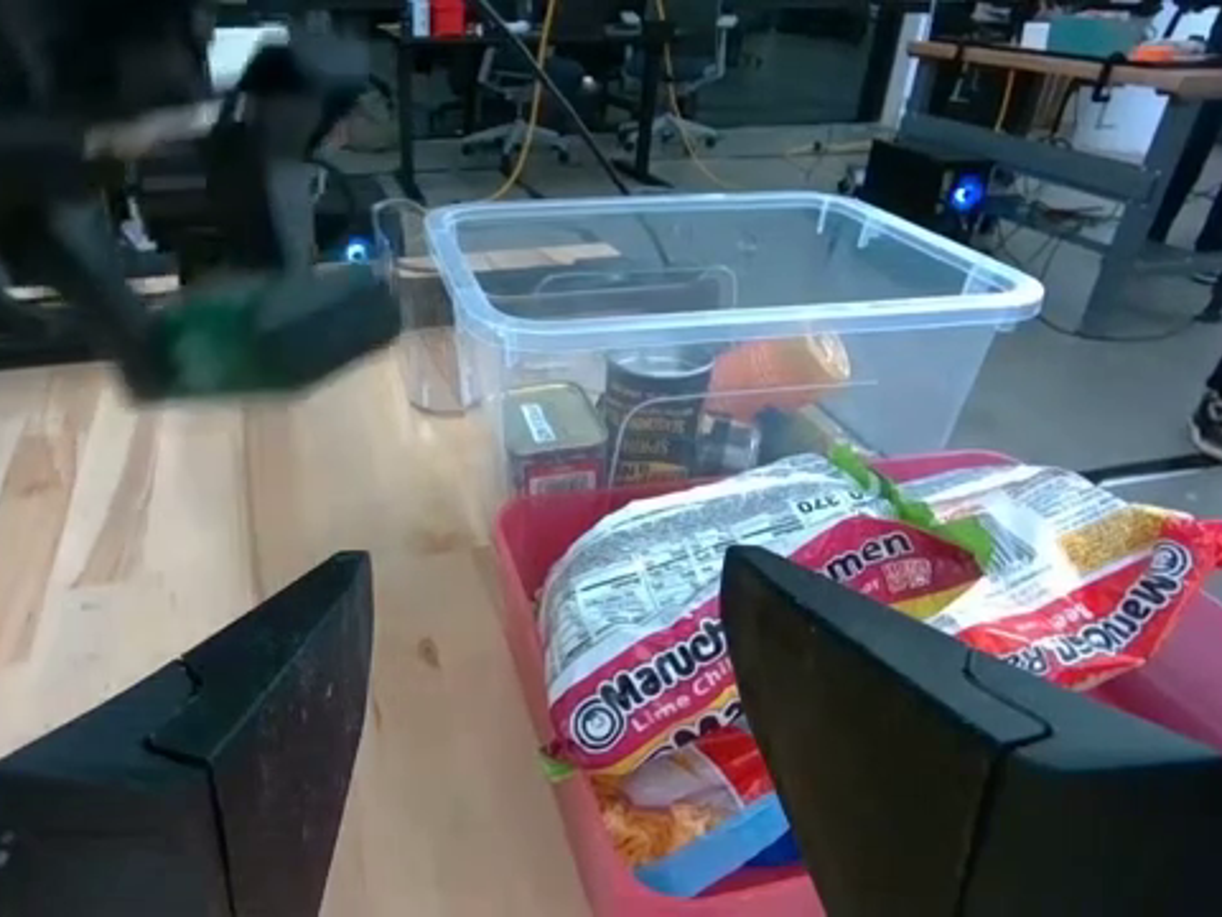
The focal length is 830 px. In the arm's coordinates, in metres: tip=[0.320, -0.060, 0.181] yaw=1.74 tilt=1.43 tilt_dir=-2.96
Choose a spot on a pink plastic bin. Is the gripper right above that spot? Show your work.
Pink plastic bin: at (1218, 683)
Spot straight below the gripper: below the image
Error right in the image ≈ 0.267 m
Error up in the image ≈ 0.153 m
Image right, in the arm's axes = (cos(yaw), sin(yaw)) = (cos(1.74), sin(1.74)) = (-0.168, 0.986)
Image up, in the arm's axes = (-sin(yaw), cos(yaw)) = (-0.986, -0.168)
Move = error right · image right + error up · image up = 0.267 · (-0.168, 0.986) + 0.153 · (-0.986, -0.168) = (-0.196, 0.238) m
New position = tip + move = (0.320, -0.060) + (-0.196, 0.238) = (0.124, 0.178) m
Length of the move = √((-0.196)² + 0.238²) = 0.308 m
Lined up (within 0.02 m)? 0.308 ≥ 0.02, so no
